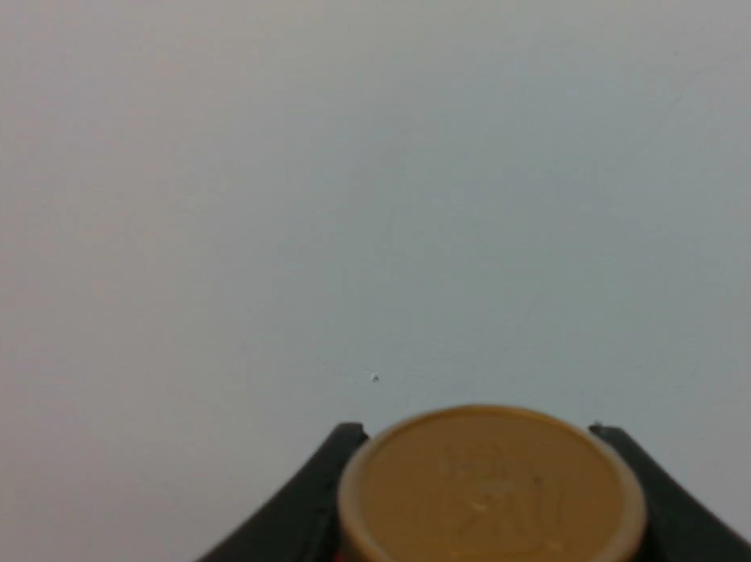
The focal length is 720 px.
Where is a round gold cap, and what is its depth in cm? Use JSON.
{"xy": [486, 492], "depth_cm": 8.1}
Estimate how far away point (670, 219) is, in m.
0.26
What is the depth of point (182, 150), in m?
0.24
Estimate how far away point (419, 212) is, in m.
0.25
